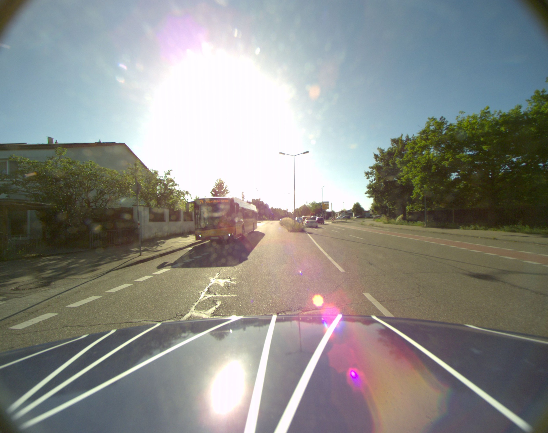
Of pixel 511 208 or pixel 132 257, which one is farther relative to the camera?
pixel 511 208

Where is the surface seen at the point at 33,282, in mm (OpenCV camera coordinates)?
(-6761, 1796, 5380)

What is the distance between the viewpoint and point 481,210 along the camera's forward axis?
63.7 feet

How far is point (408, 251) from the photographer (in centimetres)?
865

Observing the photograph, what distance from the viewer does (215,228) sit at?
1148 cm

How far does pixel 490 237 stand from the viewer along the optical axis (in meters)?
12.8

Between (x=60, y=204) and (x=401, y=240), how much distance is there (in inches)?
760

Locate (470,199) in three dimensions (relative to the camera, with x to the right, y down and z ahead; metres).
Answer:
(27.17, -2.70, 26.75)

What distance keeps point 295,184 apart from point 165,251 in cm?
1525

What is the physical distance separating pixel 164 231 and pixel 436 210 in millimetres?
31292

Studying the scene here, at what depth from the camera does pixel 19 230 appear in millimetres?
10731

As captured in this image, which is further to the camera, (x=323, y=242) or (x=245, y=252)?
(x=323, y=242)

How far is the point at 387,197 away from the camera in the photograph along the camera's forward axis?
30567mm

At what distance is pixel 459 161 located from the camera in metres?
16.1

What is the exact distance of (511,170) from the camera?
57.3 ft

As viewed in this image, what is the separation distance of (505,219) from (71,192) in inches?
1288

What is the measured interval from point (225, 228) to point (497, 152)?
70.6 ft

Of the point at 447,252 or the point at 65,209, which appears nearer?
the point at 447,252

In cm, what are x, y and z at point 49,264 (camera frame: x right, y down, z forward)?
(-848, 172, 723)

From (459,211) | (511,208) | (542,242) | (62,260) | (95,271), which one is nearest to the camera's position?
(95,271)

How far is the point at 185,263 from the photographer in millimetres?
7443

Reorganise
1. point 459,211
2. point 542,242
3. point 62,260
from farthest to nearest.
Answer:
point 459,211 > point 542,242 > point 62,260

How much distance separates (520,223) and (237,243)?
21338mm
